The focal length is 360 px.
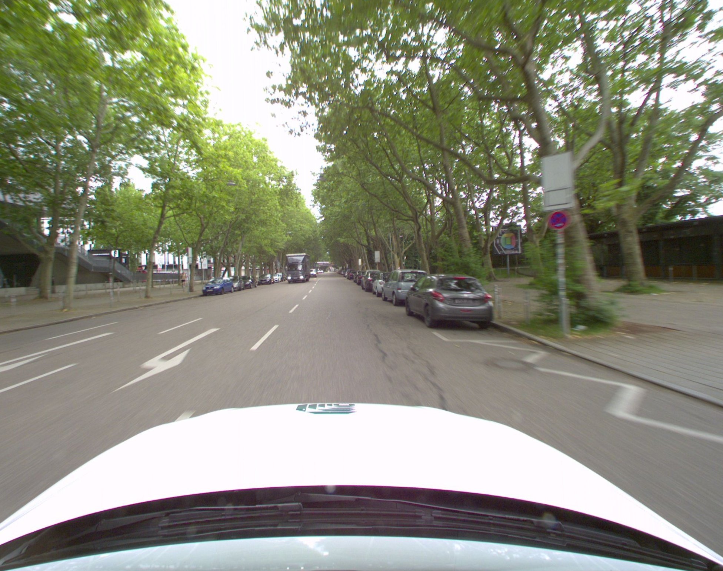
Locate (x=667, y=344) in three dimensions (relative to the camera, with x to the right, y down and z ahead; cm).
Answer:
(556, 105, 740)

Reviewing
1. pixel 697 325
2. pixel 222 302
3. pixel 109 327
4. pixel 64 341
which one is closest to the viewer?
pixel 64 341

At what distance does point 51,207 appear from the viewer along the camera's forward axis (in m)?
21.9

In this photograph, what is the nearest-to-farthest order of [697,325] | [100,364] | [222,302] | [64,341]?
[100,364] < [64,341] < [697,325] < [222,302]

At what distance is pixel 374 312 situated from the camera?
514 inches

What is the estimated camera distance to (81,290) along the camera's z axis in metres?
33.3

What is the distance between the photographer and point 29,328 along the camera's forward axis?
11.2 metres

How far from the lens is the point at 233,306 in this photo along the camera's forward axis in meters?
16.2

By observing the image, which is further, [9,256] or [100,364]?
[9,256]

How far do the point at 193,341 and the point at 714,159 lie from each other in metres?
38.7

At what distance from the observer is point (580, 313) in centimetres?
912

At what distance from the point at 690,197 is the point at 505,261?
15.8 metres

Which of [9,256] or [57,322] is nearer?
[57,322]

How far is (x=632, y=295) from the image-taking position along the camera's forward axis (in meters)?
15.3

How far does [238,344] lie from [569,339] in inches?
272

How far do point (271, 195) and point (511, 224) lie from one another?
23.2 metres

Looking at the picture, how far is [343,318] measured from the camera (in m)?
11.2

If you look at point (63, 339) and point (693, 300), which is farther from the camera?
point (693, 300)

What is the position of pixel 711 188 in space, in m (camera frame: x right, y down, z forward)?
(24.58, -6.92, 28.38)

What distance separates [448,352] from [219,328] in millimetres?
5896

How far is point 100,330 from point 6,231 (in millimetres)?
20443

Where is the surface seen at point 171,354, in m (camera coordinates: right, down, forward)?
(-3.49, 1.24, 6.24)

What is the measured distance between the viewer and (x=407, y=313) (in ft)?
41.4
